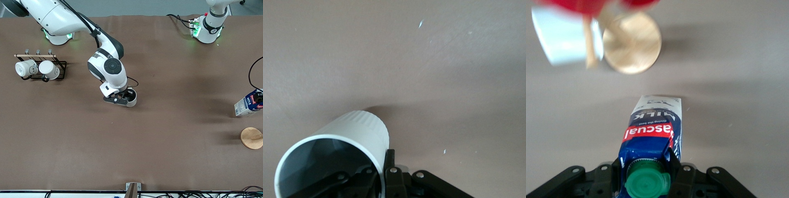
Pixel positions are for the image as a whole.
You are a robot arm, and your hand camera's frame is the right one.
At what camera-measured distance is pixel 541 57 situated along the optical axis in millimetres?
364

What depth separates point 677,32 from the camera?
0.339 meters

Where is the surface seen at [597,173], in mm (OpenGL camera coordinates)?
(-42, -50, -110)

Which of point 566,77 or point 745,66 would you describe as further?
point 566,77

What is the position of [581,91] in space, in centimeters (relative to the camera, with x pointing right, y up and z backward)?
(-18.0, 2.2, -37.1)

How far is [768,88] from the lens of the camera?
345mm

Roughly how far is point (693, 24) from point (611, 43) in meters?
0.180

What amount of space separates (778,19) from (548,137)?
58.3 centimetres

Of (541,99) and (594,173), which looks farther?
(541,99)

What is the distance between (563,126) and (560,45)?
256mm

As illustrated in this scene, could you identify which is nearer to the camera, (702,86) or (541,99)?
(702,86)

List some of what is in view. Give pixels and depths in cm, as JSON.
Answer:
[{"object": "green cap", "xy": [648, 183], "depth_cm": 12.2}]

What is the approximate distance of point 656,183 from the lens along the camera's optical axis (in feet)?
0.402

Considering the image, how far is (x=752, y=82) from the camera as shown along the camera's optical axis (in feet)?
1.133

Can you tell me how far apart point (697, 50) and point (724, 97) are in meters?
0.118

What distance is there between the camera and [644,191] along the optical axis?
123 mm

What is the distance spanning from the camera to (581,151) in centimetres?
39.4

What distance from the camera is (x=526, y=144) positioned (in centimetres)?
39.9
